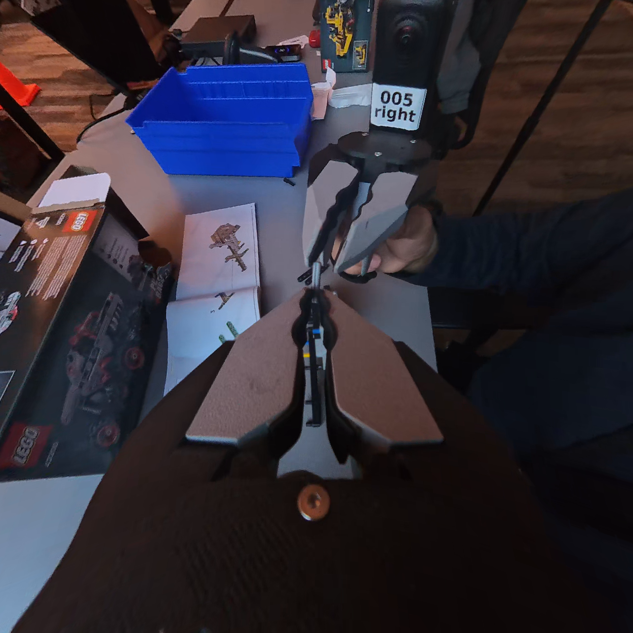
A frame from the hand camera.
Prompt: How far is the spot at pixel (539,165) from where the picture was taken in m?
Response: 1.55

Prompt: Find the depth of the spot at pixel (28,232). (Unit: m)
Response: 0.28

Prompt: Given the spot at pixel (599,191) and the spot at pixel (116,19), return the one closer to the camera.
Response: spot at pixel (116,19)

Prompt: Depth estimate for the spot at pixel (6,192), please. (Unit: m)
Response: 1.64

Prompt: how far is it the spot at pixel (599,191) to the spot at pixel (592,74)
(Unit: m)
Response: 1.33

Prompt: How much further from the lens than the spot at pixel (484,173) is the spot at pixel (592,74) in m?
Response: 0.41

